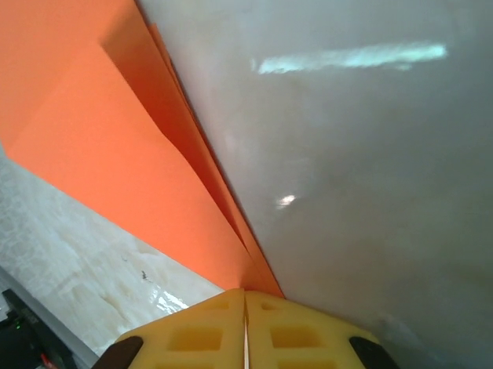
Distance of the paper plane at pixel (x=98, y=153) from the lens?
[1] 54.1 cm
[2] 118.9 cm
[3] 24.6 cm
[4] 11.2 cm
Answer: 4
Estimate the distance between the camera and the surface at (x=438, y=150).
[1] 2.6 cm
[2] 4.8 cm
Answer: 2
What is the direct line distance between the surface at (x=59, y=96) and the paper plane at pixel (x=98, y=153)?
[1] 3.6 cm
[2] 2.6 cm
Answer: 2
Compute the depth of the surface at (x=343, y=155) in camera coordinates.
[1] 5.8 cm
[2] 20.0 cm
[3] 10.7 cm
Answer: 1
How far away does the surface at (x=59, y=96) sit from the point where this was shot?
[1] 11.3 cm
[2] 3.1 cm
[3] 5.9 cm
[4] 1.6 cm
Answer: 1
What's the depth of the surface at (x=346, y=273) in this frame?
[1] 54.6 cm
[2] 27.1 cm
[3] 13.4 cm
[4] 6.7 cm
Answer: 4
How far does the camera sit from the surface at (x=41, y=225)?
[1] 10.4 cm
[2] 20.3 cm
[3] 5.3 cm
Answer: 2
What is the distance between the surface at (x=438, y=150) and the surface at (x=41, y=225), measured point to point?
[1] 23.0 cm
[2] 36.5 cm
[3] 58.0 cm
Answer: 1
